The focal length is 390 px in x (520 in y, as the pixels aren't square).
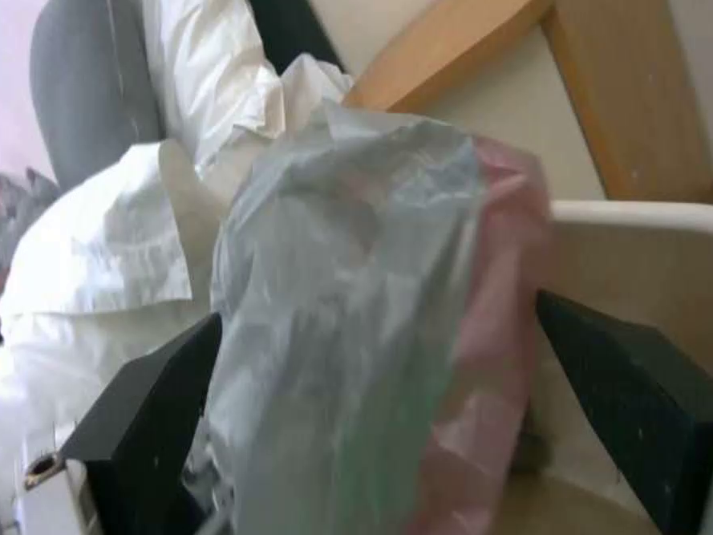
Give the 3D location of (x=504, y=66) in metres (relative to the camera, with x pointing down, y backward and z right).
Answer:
(-0.118, -0.309, 0.116)

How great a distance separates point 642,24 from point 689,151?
15.4 centimetres

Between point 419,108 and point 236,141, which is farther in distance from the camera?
point 236,141

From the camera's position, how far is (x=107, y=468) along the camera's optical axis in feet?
0.24

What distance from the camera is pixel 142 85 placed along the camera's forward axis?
0.67 m

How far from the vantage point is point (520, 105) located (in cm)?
32.2

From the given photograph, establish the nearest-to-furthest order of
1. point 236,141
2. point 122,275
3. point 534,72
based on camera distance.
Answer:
point 534,72 < point 122,275 < point 236,141

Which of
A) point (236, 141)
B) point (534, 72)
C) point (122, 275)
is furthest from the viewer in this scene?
point (236, 141)

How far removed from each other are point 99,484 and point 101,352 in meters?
0.43

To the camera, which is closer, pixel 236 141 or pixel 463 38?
pixel 463 38

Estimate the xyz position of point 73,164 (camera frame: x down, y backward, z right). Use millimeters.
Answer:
(-135, -674, -498)

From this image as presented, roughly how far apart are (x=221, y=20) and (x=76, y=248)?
0.42 m

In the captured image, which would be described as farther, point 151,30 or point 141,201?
point 151,30

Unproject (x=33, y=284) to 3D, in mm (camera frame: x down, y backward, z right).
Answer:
(14, -416, -353)

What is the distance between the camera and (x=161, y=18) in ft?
2.18

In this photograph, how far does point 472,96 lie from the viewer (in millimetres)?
335

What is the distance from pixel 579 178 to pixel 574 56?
0.260ft

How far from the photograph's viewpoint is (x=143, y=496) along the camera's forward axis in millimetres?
81

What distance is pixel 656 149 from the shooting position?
0.39 m

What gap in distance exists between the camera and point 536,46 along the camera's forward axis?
0.29 meters

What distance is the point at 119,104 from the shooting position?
0.64 m

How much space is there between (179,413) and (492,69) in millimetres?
303

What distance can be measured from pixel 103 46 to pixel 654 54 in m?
0.77
